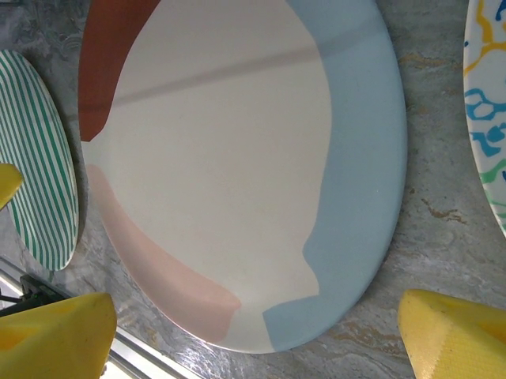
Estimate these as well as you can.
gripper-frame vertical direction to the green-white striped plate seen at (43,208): down
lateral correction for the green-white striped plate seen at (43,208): 24.8 centimeters left
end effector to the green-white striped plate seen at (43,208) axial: 24.7 centimeters
